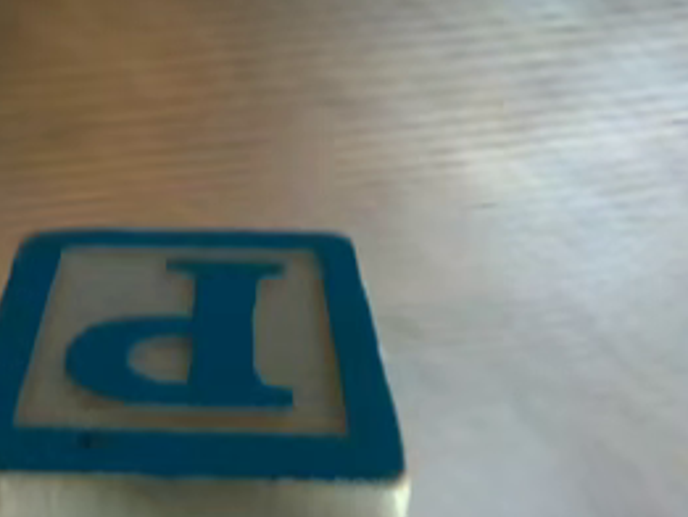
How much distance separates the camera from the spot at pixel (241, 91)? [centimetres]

9.9cm.

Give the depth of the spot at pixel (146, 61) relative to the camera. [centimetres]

9.2cm.

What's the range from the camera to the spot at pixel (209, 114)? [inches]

3.9in.

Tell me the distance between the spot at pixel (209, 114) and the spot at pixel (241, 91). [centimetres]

0.5cm.

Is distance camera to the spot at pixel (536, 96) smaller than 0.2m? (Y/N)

Y.

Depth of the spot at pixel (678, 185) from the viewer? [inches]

5.2in.

